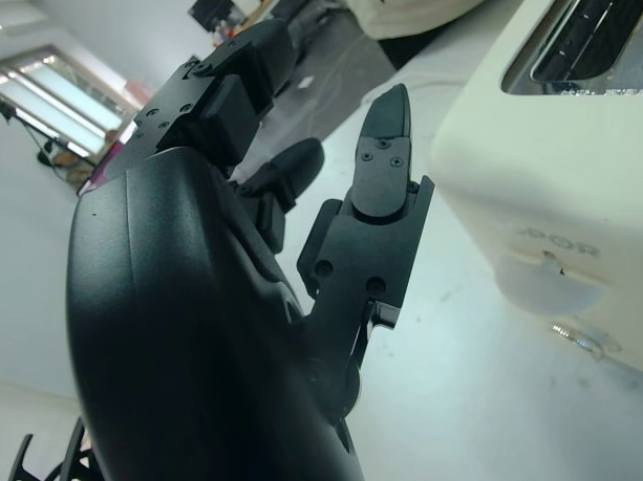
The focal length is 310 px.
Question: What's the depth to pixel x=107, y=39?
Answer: ~345.6 centimeters.

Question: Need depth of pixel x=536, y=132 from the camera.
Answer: ~11.9 centimeters.

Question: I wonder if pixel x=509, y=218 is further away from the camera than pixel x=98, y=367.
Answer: Yes.

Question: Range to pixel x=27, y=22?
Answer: ~308.2 centimeters.

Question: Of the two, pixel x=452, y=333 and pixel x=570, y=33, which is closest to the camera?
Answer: Pixel x=570, y=33.

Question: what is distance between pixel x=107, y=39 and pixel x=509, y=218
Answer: ~483.6 centimeters.

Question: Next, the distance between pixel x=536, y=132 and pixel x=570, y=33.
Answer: ~6.8 centimeters.

